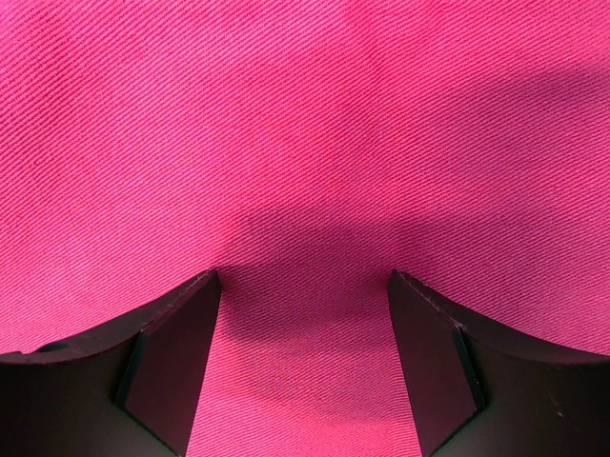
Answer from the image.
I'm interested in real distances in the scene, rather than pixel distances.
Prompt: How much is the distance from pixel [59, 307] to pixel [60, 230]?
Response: 3.3 centimeters

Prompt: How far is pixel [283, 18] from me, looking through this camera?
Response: 12.2 centimeters

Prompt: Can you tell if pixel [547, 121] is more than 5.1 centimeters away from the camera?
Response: yes

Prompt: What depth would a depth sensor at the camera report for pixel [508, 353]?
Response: 6.4 centimeters

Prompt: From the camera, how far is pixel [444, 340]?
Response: 8.8 centimeters

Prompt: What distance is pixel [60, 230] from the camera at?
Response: 14.4 centimeters

